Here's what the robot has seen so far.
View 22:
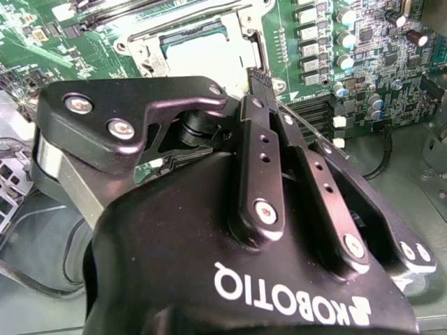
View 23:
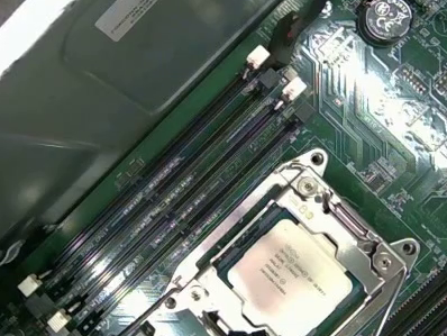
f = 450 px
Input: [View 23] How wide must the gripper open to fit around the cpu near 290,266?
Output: 1.7 inches
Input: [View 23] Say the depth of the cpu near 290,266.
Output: 7.6 inches
